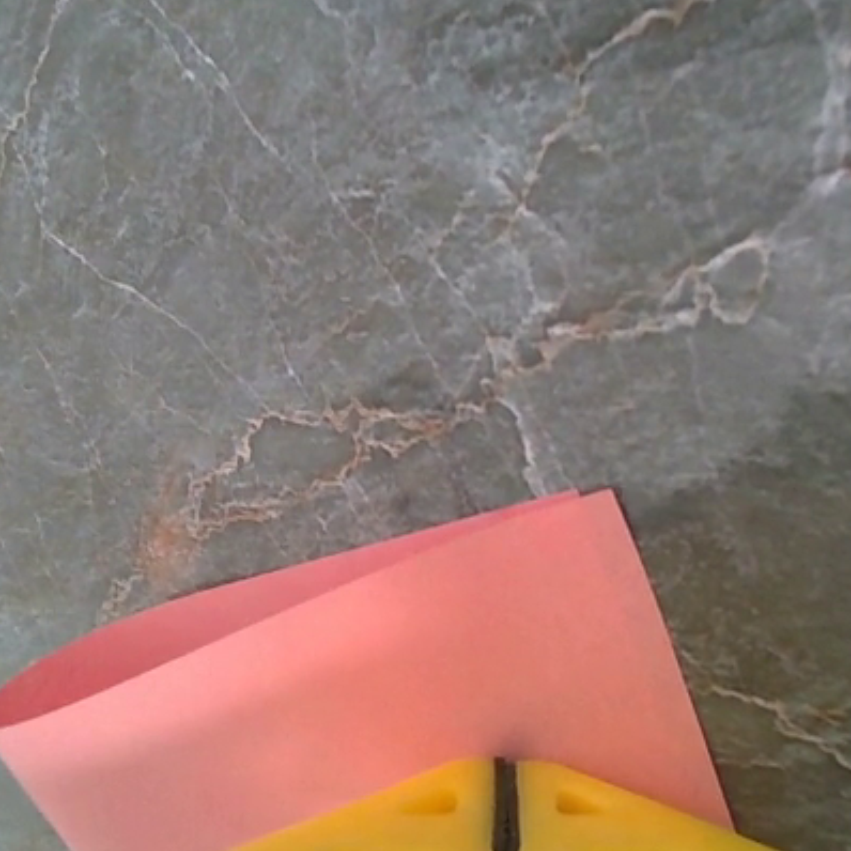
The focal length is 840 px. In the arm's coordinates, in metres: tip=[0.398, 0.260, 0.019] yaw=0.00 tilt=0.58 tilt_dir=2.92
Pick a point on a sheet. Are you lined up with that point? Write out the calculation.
Sheet: pixel (353, 659)
Where the gripper would land: (515, 793)
Error right in the image ≈ -0.014 m
Error up in the image ≈ 0.017 m
Image right, in the arm's axes = (cos(yaw), sin(yaw)) = (cos(0.00), sin(0.00)) = (1.000, 0.000)
Image up, in the arm's axes = (-sin(yaw), cos(yaw)) = (0.000, 1.000)
Move = error right * image right + error up * image up = -0.014 * (1.000, 0.000) + 0.017 * (0.000, 1.000) = (-0.014, 0.017) m
Target = tip + move = (0.398, 0.260) + (-0.014, 0.017) = (0.384, 0.277) m
Length of the move = sqrt((-0.014)^2 + 0.017^2) = 0.022 m
Lined up (within 0.02 m)? 0.022 >= 0.02, so no
